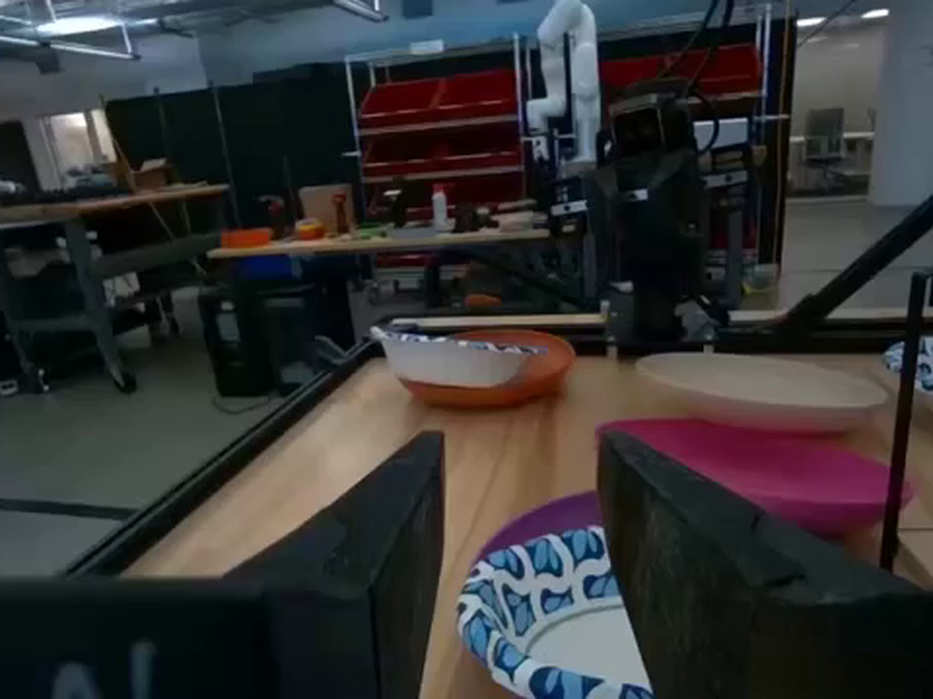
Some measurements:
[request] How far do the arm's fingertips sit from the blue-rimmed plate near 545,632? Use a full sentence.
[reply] From the fingertips, the distance to the blue-rimmed plate near 545,632 comes to 0.236 meters.
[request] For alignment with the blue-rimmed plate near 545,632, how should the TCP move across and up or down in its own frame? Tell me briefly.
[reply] It's 0.024 meters right and 0.181 meters down.
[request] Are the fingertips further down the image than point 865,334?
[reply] Yes.
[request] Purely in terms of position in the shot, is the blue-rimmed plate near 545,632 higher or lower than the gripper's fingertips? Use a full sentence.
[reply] In the shot, the blue-rimmed plate near 545,632 appears lower than the gripper's fingertips.
